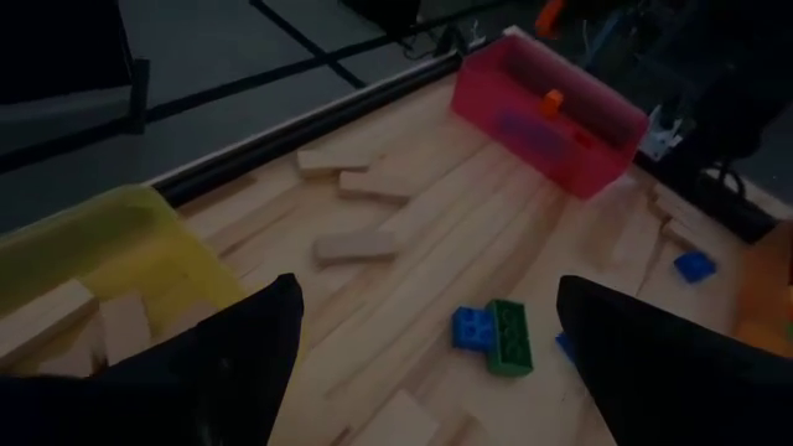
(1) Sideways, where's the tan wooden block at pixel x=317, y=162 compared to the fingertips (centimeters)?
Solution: 9.8 centimeters left.
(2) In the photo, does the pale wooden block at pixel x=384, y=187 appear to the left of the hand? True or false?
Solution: True.
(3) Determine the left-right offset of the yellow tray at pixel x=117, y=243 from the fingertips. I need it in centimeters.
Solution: 23.0 centimeters left.
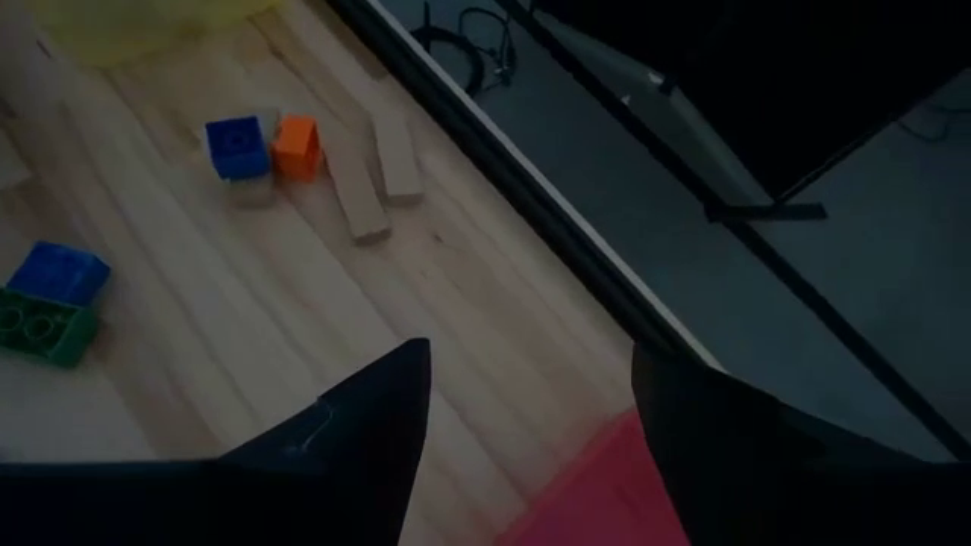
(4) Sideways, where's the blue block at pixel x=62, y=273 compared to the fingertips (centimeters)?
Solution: 25.5 centimeters left.
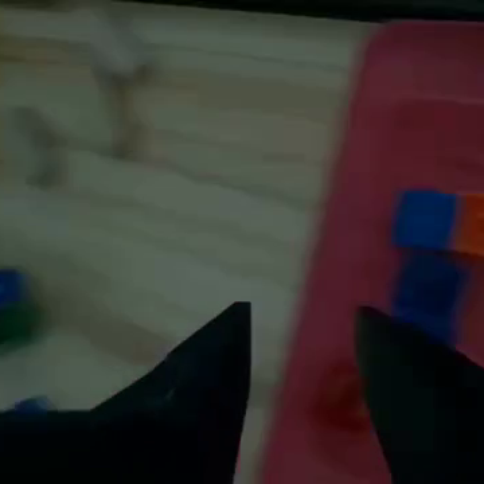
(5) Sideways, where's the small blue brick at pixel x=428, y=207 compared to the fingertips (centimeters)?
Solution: 7.8 centimeters right.
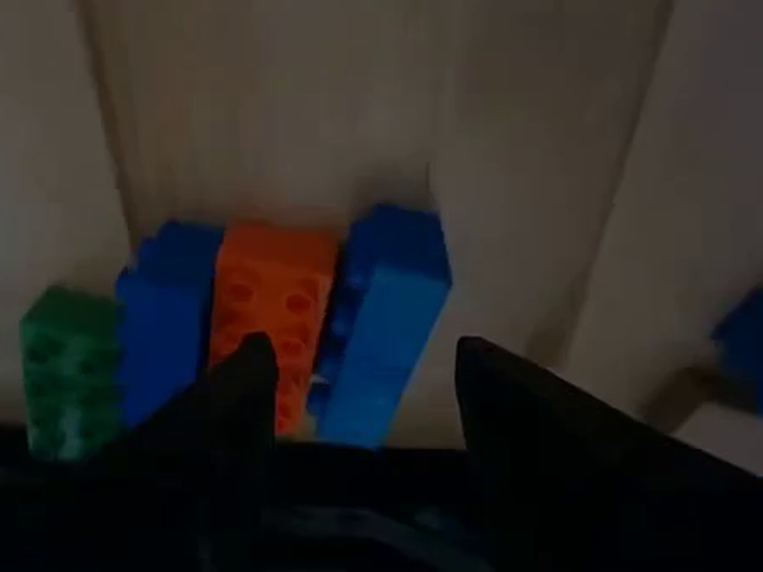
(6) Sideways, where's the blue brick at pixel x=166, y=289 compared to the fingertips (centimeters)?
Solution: 4.9 centimeters left.
